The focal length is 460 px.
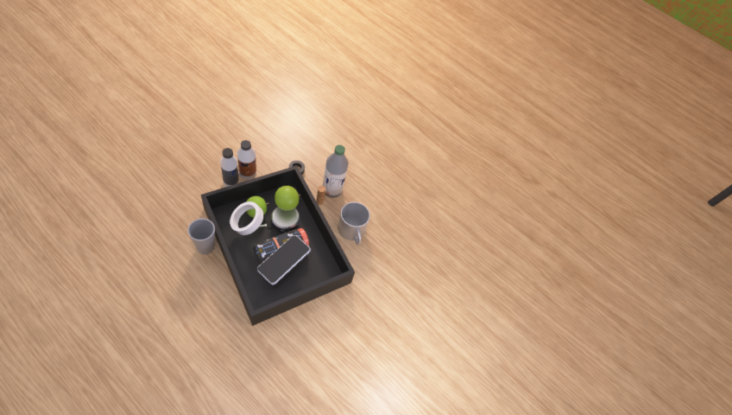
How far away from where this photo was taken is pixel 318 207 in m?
1.368

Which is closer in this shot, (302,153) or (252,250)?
(252,250)

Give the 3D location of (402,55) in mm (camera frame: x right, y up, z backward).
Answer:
(155, 642, -1940)

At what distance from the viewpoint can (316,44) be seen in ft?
6.178

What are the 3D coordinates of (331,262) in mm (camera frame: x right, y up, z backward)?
(-101, -163, -1357)

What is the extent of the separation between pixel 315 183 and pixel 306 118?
0.287 metres

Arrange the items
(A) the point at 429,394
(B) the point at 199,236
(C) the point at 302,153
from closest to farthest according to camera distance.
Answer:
(A) the point at 429,394 < (B) the point at 199,236 < (C) the point at 302,153

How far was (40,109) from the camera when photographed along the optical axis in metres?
1.477

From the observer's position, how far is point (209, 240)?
4.063 ft

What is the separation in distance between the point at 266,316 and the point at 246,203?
1.083 feet

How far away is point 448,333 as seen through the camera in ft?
4.275

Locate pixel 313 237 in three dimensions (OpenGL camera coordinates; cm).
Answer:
(-15.9, -9.1, -139.2)

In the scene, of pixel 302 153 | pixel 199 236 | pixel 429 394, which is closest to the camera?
pixel 429 394

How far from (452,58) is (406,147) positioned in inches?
23.15

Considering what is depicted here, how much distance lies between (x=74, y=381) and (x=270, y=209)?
657 mm

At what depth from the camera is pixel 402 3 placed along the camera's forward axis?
2146 millimetres

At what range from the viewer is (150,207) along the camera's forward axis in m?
1.357

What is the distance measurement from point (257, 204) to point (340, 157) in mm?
280

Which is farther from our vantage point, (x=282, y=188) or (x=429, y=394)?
(x=282, y=188)

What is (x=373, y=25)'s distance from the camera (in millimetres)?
2018

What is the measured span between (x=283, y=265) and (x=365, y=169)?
1.587 ft

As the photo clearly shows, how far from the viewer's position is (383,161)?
5.272ft
